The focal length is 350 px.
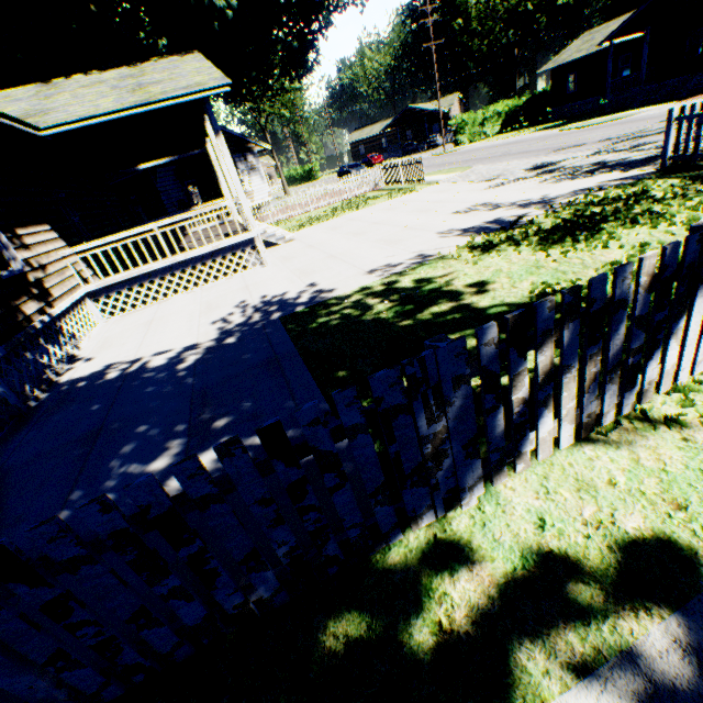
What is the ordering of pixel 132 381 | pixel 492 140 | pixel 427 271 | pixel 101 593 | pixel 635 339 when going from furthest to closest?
pixel 492 140 > pixel 427 271 > pixel 132 381 > pixel 635 339 > pixel 101 593

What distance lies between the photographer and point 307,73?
64.0 ft

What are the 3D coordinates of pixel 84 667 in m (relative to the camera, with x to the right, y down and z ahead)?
(-1.35, 1.59, 1.77)

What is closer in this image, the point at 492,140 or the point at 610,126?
the point at 610,126

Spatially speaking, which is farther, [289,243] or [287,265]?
[289,243]

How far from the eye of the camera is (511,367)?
2.03 m

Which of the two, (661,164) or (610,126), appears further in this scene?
(610,126)

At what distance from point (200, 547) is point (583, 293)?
4.85 m

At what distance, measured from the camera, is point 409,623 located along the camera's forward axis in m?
1.93

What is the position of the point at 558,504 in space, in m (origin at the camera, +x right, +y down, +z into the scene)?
(1.34, 0.99, 2.27)

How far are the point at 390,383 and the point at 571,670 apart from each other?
1.54 metres

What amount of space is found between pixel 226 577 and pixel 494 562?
1525mm

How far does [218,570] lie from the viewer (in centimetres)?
184

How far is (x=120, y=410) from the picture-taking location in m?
5.07

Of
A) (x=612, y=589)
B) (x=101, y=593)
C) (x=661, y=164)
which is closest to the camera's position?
(x=101, y=593)

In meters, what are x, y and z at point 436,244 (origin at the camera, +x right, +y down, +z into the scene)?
(1.98, -2.49, 8.16)

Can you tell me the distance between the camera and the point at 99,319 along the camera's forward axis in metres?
9.89

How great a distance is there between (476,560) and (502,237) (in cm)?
678

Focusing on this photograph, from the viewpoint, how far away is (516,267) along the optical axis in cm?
578

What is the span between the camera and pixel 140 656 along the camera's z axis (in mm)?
1875

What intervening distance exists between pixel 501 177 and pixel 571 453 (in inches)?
562

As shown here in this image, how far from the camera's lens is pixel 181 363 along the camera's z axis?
600 centimetres

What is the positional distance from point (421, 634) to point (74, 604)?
1701 millimetres
